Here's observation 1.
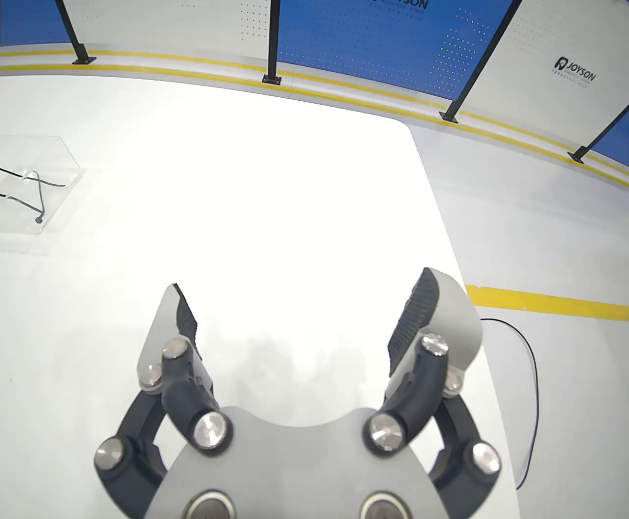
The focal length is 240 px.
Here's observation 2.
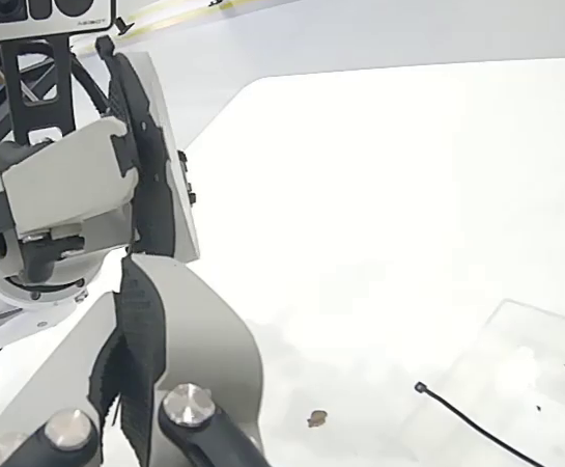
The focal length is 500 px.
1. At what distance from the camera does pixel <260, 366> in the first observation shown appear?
17.9 cm
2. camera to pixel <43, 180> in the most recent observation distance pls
12.1 cm
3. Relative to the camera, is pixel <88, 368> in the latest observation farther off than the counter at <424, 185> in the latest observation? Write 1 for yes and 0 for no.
0
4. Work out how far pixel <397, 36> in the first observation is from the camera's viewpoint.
156.1 cm
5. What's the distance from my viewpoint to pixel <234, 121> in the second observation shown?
67.8 cm
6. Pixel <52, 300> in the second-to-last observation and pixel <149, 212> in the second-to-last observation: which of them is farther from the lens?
Pixel <149, 212> in the second-to-last observation
